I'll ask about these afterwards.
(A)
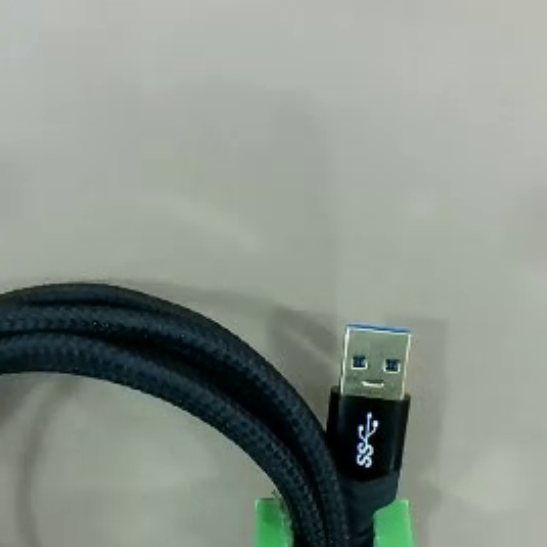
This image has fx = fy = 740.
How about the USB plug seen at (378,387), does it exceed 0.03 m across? no
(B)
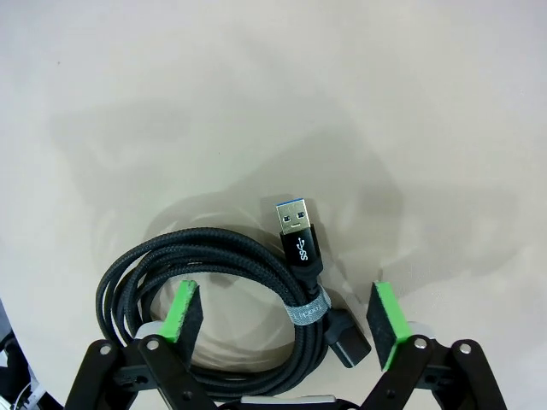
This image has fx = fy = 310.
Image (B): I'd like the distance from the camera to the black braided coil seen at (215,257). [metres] 0.13 m or so.
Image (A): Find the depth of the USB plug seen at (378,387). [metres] 0.13 m, roughly.
